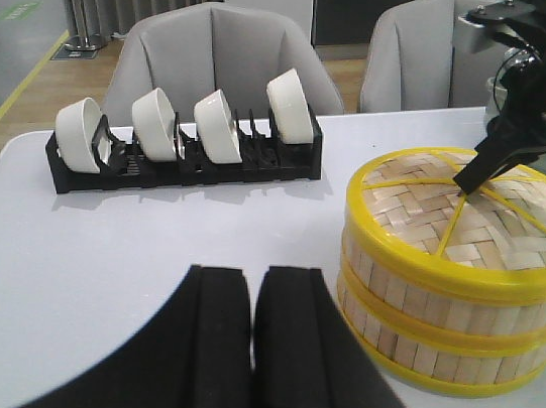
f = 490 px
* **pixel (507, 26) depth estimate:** 14.8 inches
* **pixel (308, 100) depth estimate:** 41.1 inches
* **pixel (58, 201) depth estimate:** 28.3 inches
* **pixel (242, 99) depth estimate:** 43.3 inches
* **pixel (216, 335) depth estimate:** 3.4 inches
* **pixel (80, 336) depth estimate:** 20.3 inches
